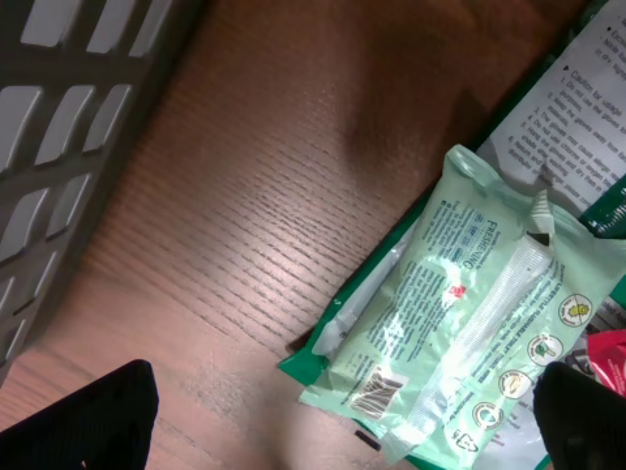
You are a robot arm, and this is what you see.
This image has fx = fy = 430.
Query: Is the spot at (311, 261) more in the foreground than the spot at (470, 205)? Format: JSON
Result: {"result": false}
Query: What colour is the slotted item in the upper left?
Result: The slotted item is dark grey.
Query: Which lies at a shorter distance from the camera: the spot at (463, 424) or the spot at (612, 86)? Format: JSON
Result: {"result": "spot at (612, 86)"}
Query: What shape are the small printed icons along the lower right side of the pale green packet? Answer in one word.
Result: Round
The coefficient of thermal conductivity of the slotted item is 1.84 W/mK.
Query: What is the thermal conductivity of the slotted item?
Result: The thermal conductivity of the slotted item is 1.84 W/mK.
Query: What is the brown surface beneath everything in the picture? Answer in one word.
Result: Table
